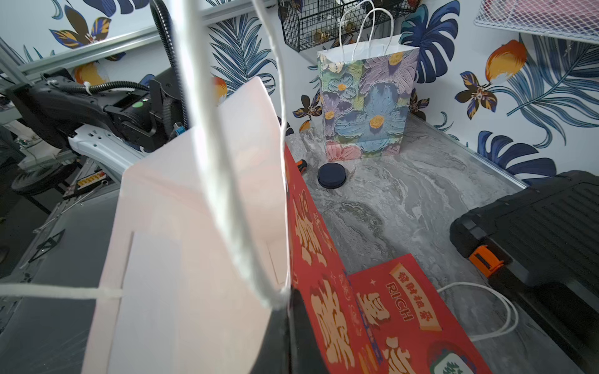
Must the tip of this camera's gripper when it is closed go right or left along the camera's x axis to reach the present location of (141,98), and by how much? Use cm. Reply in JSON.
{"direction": "left", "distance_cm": 24.8}

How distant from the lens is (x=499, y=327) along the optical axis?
33.2cm

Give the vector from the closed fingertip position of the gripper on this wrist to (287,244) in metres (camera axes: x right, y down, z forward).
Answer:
(-0.002, -0.023, 0.004)

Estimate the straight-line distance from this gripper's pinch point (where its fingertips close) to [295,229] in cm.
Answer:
3.3

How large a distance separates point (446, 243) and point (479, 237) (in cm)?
8.0

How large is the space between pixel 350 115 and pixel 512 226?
1.241 ft

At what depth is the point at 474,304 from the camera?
1.168ft

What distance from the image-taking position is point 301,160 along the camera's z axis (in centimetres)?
64.7

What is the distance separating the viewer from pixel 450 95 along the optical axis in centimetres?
62.1

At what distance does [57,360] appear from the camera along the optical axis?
1.367ft

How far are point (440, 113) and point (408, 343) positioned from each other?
2.092ft

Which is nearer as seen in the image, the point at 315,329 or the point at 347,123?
the point at 315,329

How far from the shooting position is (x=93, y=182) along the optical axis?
0.812 m

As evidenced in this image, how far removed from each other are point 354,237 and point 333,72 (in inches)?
14.25

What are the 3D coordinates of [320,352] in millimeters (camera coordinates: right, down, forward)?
(9, 46, 61)

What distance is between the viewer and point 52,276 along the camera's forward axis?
559mm

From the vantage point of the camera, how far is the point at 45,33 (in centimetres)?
49.1

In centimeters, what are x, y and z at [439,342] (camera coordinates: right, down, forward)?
(23.3, 23.2, 32.5)

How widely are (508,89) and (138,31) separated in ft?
2.953

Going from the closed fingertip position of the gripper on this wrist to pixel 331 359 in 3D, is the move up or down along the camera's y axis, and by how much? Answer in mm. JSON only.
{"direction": "down", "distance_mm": 22}

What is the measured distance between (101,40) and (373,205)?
79.0 centimetres

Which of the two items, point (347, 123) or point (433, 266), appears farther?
point (347, 123)

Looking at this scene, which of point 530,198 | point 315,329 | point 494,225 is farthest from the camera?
point 530,198

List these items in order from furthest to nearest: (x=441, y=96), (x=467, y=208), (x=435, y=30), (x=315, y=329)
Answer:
1. (x=441, y=96)
2. (x=435, y=30)
3. (x=467, y=208)
4. (x=315, y=329)

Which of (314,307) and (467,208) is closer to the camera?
(314,307)

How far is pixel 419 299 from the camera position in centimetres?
36.7

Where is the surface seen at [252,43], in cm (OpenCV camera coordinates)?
(-11.7, -40.1, 64.6)
